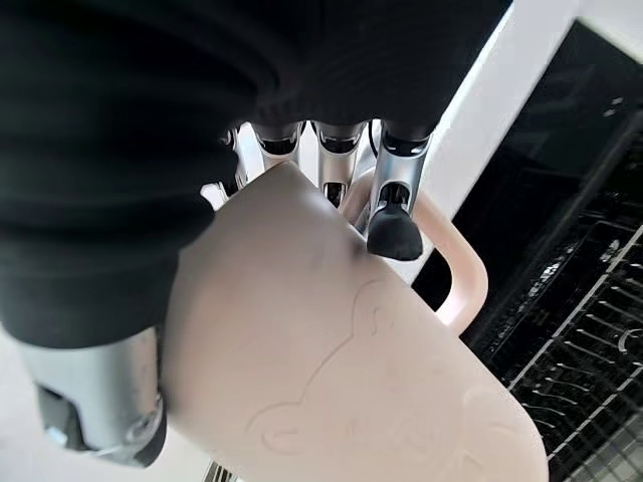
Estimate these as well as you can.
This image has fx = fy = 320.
Estimate the distance from the camera to pixel (375, 466).
Its depth is about 9.0 centimeters.
How far from the camera would you say pixel (413, 188) is?
Roughly 10.6 centimeters from the viewpoint.
In this picture, how far from the camera is pixel (325, 188)?
15.1 centimeters, roughly.
From where this photo was taken, how far away is pixel (548, 374)?
Roughly 35.6 centimeters from the viewpoint.
Is it the case that pixel (432, 82) is closer to the camera than pixel (357, 281)?
yep
